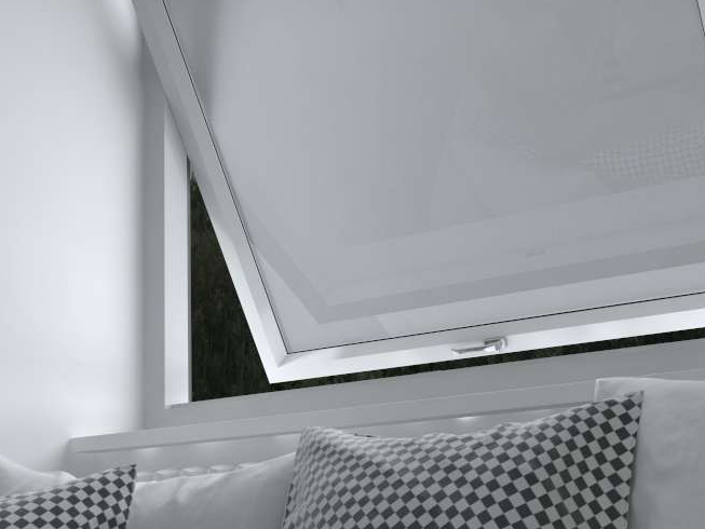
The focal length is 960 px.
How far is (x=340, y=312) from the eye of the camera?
7.76ft

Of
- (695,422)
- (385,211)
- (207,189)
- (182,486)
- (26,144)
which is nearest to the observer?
(695,422)

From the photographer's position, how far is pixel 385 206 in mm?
2212

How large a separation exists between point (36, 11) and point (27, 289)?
2.04 ft

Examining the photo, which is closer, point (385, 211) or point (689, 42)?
point (689, 42)

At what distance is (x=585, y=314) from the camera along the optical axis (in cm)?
207

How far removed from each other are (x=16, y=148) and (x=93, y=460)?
67 centimetres

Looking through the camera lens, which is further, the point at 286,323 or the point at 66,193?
the point at 286,323

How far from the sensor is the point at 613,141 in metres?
1.93

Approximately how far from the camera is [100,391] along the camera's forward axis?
6.88 ft

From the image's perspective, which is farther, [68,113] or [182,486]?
[68,113]

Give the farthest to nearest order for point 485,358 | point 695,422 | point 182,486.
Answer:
point 485,358 → point 182,486 → point 695,422

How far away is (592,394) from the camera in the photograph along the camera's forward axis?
143 centimetres

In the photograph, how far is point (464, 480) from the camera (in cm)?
109

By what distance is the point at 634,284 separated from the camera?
2.01 meters

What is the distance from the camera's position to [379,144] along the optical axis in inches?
85.3

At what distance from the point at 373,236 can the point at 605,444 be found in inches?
47.6

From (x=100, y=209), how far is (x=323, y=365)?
0.66m

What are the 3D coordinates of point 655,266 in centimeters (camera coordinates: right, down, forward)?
(63, 0, 197)

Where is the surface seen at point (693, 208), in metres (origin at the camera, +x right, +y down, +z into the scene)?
(0.69, -0.11, 1.90)

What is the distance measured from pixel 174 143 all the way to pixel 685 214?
120cm

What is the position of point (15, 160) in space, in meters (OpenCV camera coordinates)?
(-0.69, -0.21, 2.01)

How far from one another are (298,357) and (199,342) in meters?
5.41
